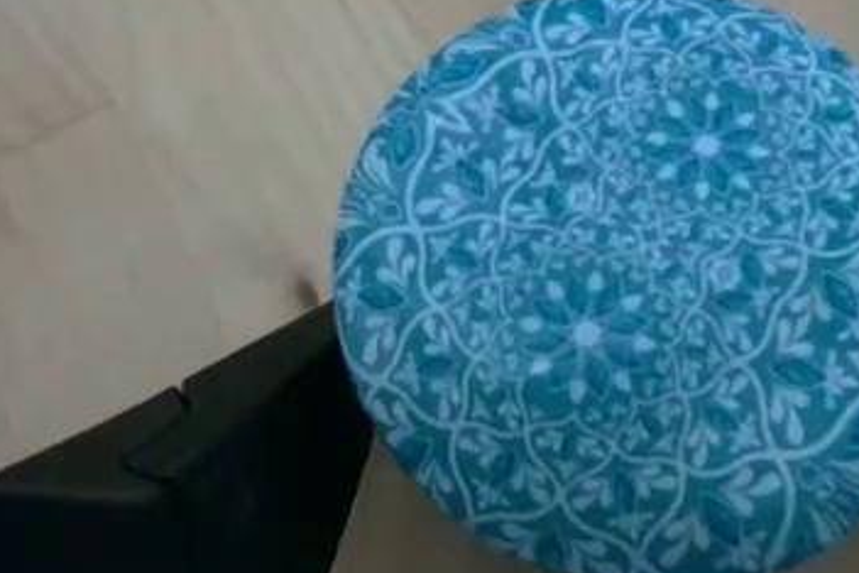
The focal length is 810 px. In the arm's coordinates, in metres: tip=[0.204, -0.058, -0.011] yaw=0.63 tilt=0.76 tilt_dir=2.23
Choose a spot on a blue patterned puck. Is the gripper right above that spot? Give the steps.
Blue patterned puck: pixel (644, 282)
Where the gripper would land: (617, 324)
Offset right in the image: about -0.001 m
Offset up in the image: about -0.006 m (measured in the arm's xy plane; from this camera angle, the point appears above the landing spot)
Image right, in the arm's axes = (cos(yaw), sin(yaw)) = (cos(0.63), sin(0.63)) = (0.808, 0.589)
Image up, in the arm's axes = (-sin(yaw), cos(yaw)) = (-0.589, 0.808)
Move = offset right * image right + offset up * image up = -0.001 * (0.808, 0.589) + (-0.006) * (-0.589, 0.808) = (0.003, -0.005) m
New position = tip + move = (0.204, -0.058) + (0.003, -0.005) = (0.207, -0.063) m
Distance to move = sqrt(0.003^2 + (-0.005)^2) = 0.006 m
Lined up (within 0.02 m)? 0.006 < 0.02, so yes
